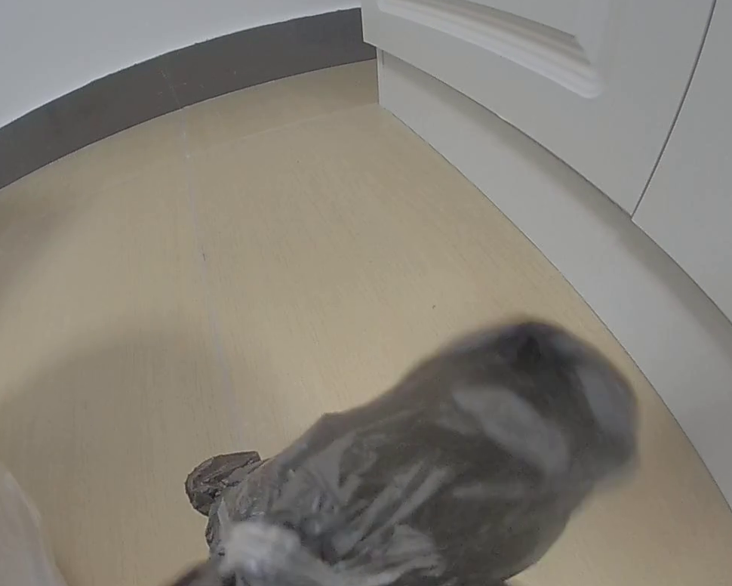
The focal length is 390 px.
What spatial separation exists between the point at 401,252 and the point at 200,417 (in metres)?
0.195

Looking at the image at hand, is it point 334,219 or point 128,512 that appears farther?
point 334,219

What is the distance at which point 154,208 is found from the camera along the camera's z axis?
0.391 meters

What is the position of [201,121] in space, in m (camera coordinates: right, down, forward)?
(-0.241, -0.264, 0.545)

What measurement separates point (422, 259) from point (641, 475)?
8.38 inches

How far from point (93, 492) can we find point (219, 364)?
0.119 metres

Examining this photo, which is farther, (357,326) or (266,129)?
(266,129)

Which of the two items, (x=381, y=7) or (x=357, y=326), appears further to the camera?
(x=381, y=7)

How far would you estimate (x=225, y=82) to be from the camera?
0.602 meters

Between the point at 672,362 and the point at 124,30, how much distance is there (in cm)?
75.0

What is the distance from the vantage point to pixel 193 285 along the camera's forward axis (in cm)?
30.4

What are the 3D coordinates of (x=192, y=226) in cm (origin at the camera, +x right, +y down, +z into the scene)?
(-16.7, -6.8, 36.0)

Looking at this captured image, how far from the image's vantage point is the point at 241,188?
40.0cm

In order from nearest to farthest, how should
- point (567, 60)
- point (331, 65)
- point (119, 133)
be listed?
point (567, 60), point (119, 133), point (331, 65)

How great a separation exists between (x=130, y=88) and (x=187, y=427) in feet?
1.926

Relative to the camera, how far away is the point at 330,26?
60.8 centimetres

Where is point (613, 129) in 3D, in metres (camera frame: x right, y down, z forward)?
(0.136, -0.093, 0.194)

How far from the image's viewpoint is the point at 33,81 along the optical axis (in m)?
0.452

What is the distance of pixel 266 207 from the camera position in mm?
371

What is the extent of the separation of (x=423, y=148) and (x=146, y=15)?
46.6cm

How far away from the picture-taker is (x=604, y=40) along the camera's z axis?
176 millimetres

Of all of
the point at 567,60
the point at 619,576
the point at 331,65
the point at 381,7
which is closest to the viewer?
the point at 619,576

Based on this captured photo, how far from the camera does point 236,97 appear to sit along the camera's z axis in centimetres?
59.9
